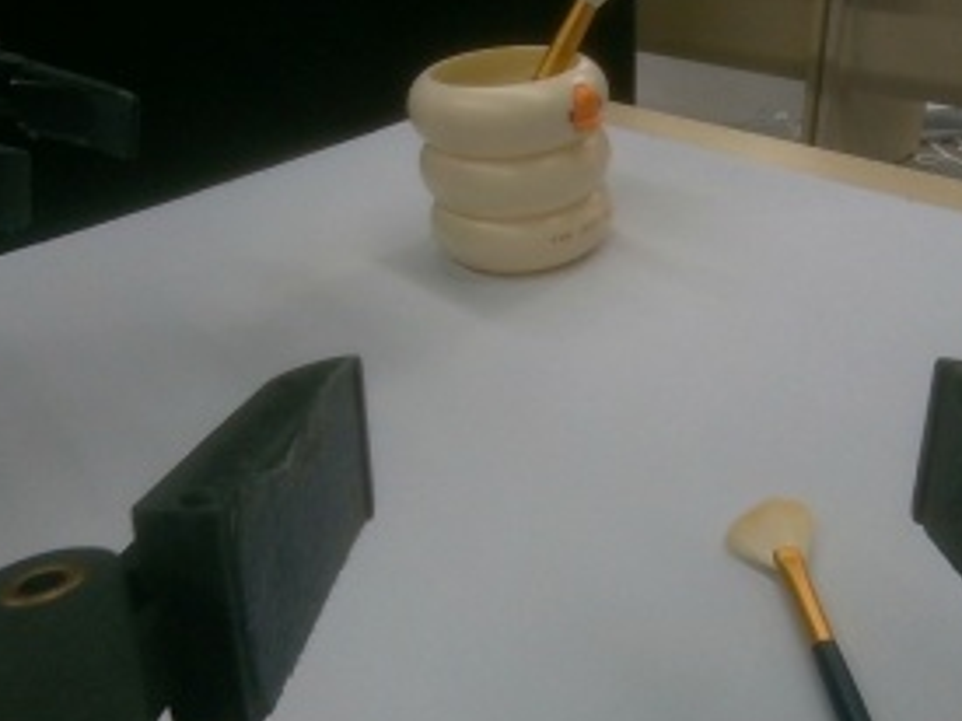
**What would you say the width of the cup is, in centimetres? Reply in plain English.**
roughly 9.6 cm

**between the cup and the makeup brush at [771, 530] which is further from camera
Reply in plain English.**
the cup

